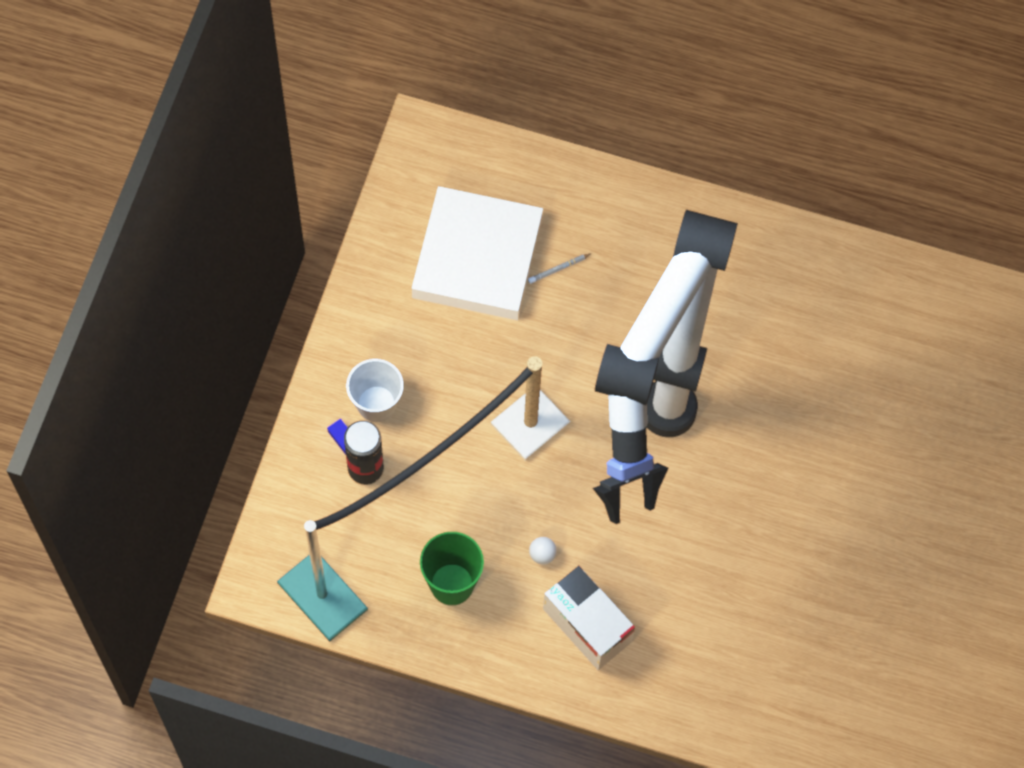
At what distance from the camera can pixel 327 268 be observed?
4.670 meters

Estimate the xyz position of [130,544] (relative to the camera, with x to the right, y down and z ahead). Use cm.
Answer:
(-59.5, 25.0, 397.6)

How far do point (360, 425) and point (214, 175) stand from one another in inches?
18.87

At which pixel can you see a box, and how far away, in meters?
[477,253], 3.813 meters

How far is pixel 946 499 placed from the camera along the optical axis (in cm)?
372.3

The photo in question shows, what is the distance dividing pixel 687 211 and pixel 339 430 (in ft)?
2.381

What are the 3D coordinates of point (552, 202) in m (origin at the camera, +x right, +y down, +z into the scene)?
(0.062, -0.277, 3.888)

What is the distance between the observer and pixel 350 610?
3630mm

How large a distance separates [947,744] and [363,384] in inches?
38.82

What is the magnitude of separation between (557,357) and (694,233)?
0.597 meters

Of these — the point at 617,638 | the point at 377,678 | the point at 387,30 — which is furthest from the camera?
the point at 387,30

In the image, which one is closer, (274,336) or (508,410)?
(508,410)

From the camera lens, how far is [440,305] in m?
3.822

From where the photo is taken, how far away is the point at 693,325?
11.257ft

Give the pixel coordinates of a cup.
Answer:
(451, 566)

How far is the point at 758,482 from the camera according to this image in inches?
146.76

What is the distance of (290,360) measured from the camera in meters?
4.602

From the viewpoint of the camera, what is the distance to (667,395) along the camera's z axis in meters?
3.643

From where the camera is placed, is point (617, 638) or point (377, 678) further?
point (377, 678)
